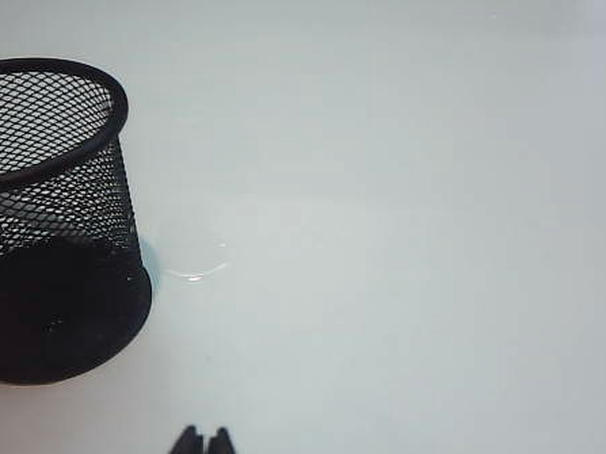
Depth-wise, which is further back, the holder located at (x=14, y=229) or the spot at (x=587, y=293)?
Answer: spot at (x=587, y=293)
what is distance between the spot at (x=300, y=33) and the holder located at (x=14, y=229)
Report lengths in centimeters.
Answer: 37.2
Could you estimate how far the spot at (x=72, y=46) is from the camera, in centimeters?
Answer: 48.8
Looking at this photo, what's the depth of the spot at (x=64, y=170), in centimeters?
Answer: 19.7
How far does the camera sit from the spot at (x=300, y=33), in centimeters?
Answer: 52.2
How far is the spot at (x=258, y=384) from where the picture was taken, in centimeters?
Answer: 24.7
